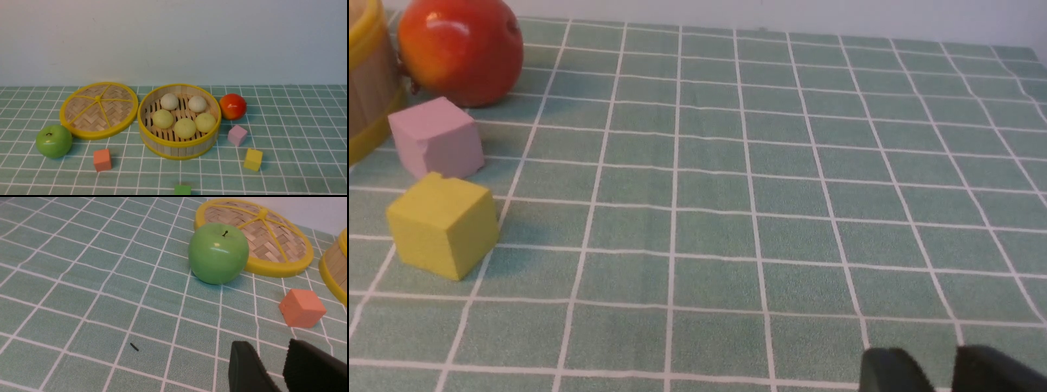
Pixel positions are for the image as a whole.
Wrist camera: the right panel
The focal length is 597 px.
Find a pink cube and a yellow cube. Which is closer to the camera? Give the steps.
Pink cube: pixel (435, 137), depth ≈ 33.2 cm
Yellow cube: pixel (443, 225), depth ≈ 27.8 cm
Depths: 27.8 < 33.2
Closer to the camera: yellow cube
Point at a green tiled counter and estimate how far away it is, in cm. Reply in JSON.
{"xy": [759, 197], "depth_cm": 36.8}
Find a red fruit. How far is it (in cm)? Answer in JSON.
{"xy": [459, 49], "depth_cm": 37.1}
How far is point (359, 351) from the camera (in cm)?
26.6
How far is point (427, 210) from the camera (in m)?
0.285
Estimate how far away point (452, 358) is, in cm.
26.7
